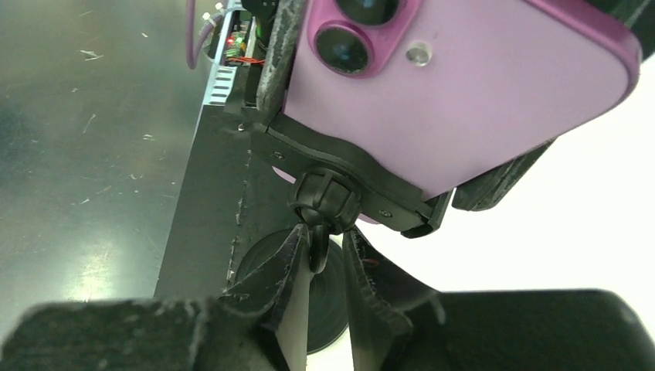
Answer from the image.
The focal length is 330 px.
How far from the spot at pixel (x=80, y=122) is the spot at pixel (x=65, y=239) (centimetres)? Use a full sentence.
The distance from the spot at pixel (x=65, y=239) to the spot at pixel (x=80, y=122) is 13.3 centimetres.
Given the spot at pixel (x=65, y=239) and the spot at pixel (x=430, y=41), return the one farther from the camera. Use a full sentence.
Comparing the spot at pixel (x=65, y=239) with the spot at pixel (x=430, y=41), the object at greater depth is the spot at pixel (x=65, y=239).
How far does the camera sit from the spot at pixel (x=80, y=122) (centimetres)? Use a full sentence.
The camera's distance to the spot at pixel (x=80, y=122) comes out to 36.9 centimetres.
